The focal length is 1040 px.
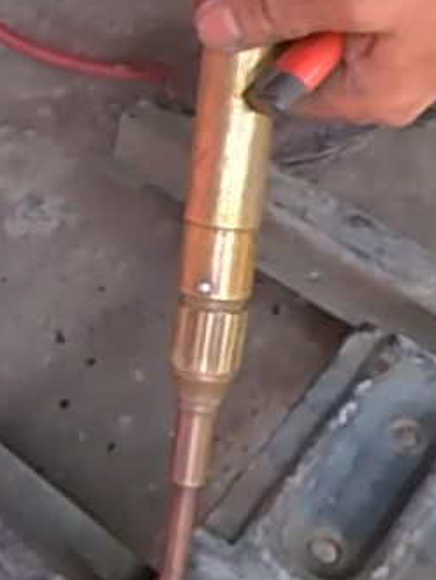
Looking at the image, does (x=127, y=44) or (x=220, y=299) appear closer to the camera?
(x=220, y=299)

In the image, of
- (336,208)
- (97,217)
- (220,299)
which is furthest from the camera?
(97,217)

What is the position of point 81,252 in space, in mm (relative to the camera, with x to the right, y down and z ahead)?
(-87, -24, 659)

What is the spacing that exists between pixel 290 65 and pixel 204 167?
4.8cm

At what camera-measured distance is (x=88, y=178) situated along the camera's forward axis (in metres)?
0.694

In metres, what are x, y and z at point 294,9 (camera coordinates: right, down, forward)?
(0.023, -0.084, 0.305)

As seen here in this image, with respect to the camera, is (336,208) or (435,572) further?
(336,208)

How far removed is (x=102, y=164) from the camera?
0.701 m

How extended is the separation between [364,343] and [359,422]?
0.041m

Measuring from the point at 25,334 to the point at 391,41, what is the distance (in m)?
0.380

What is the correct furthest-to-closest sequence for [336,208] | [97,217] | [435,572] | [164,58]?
[164,58], [97,217], [336,208], [435,572]

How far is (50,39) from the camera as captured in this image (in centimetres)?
75.8

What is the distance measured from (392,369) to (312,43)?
0.216 metres

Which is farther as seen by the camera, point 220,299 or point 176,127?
point 176,127

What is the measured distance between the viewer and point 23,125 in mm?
713

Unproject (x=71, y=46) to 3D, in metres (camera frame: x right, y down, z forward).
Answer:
(-0.109, -0.181, 0.755)

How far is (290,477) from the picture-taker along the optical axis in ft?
1.522

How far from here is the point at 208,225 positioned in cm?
35.6

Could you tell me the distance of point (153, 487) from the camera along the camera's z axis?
22.57 inches

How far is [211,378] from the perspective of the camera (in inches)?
14.32

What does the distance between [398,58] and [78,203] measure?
40.6 centimetres

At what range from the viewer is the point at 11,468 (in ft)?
1.662

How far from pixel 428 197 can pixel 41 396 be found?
0.283 metres
